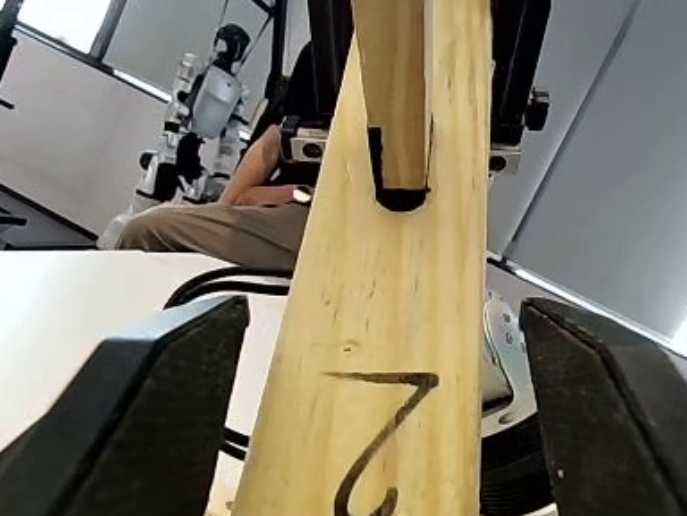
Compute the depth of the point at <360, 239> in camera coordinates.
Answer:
4.5 inches.
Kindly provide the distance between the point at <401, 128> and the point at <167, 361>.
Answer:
2.0 inches.
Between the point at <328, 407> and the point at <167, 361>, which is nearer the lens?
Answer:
The point at <167, 361>.
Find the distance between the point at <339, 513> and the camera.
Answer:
3.4 inches.
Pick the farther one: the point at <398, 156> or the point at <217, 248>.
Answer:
The point at <217, 248>.
